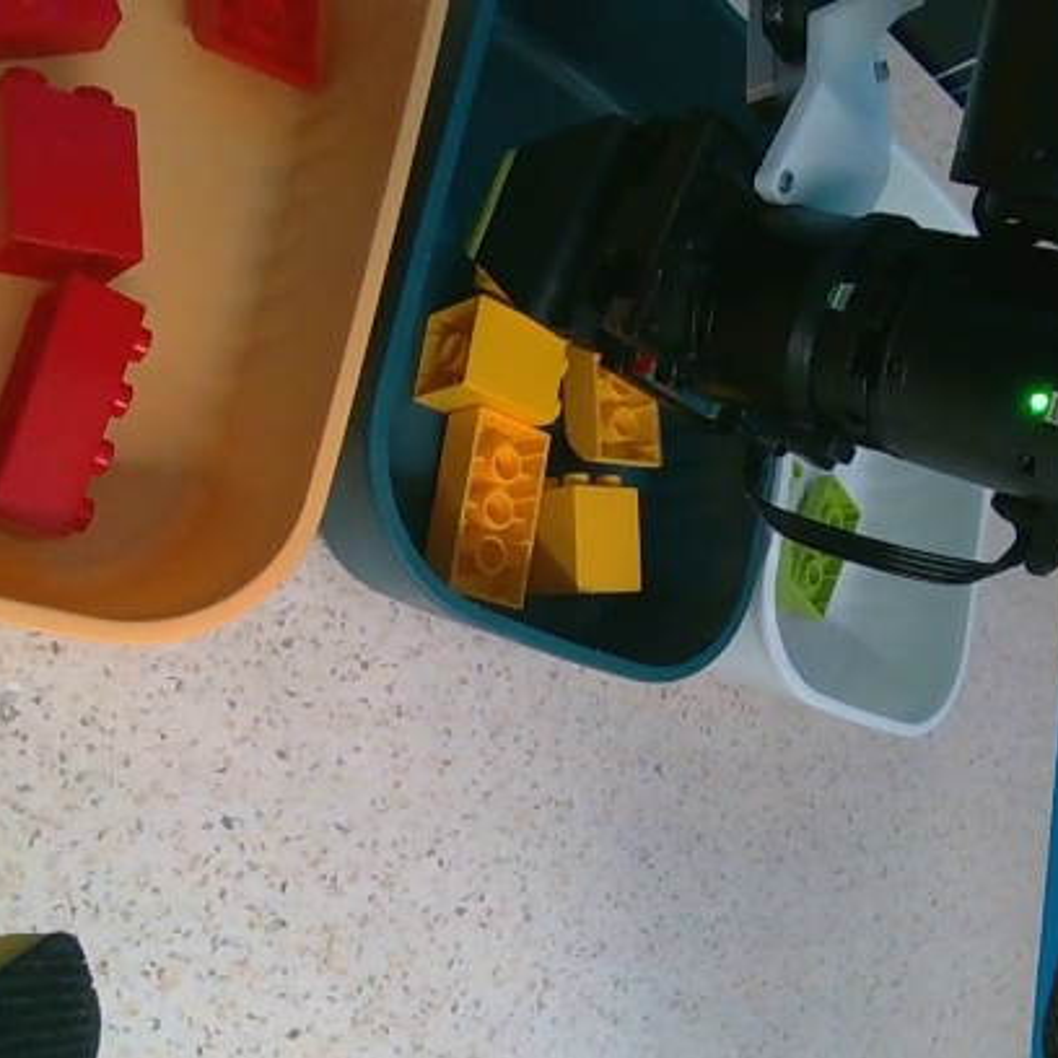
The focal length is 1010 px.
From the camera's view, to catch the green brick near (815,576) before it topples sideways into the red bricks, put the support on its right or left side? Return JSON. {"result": "left"}
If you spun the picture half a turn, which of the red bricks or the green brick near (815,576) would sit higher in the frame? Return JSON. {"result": "the green brick"}
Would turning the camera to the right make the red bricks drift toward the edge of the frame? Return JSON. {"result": "yes"}
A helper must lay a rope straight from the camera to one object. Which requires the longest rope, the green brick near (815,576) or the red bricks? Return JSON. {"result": "the green brick"}
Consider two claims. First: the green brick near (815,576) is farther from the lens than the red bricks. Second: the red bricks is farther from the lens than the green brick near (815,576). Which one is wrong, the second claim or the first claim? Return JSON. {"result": "the second claim"}
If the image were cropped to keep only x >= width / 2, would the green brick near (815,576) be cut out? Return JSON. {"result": "no"}
